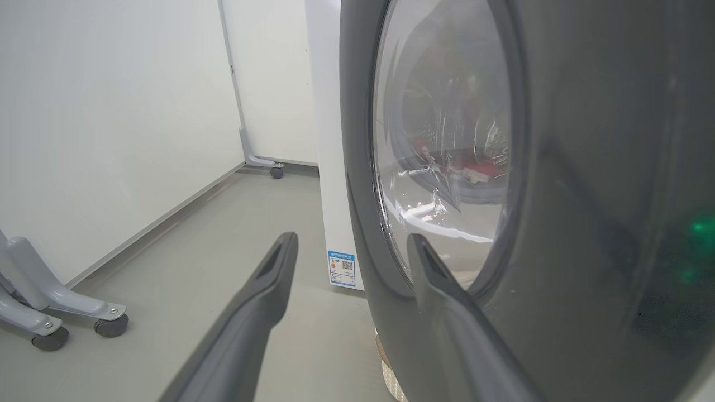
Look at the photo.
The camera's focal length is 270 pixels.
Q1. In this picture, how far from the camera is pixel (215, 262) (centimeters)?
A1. 80.7 cm

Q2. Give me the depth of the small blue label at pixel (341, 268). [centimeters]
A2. 64.5 cm

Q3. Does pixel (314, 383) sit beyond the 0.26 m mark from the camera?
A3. yes

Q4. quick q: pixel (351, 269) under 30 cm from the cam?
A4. no

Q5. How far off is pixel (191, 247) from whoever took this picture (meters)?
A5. 0.870 m

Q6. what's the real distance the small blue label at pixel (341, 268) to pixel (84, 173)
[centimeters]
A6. 69.7 cm

